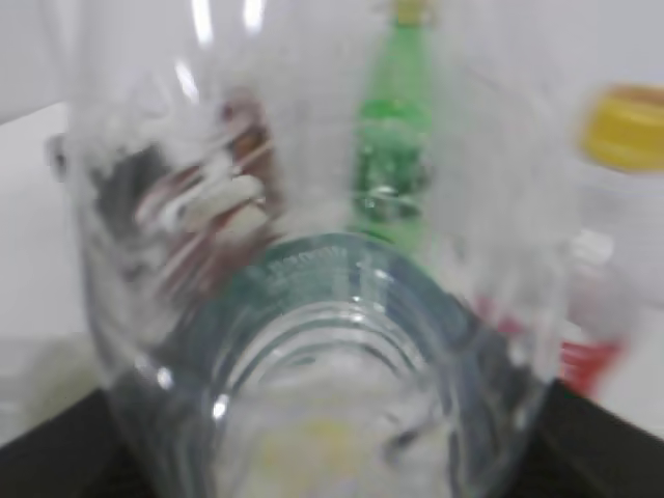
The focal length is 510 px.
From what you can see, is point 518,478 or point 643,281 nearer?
point 518,478

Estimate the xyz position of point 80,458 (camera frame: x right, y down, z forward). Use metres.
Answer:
(-0.031, 0.028, 0.063)

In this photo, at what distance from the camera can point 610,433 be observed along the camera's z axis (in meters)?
0.07

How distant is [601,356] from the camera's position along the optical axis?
19.0cm

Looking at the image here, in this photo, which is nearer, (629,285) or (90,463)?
(90,463)

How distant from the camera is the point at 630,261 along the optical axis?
0.39m

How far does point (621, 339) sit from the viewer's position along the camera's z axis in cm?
36.1

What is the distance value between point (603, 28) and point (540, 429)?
1.082 feet

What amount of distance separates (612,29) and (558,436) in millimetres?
331

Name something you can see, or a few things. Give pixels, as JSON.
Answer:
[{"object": "bottle", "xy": [310, 343]}]

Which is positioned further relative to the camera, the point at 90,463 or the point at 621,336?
the point at 621,336

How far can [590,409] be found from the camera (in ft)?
0.24

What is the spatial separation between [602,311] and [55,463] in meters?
0.40

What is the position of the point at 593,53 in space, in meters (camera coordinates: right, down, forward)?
(0.167, -0.114, 0.330)

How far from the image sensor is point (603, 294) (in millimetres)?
399

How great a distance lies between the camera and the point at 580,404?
77mm

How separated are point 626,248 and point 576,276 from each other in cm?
4.3

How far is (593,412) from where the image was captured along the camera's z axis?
73 mm
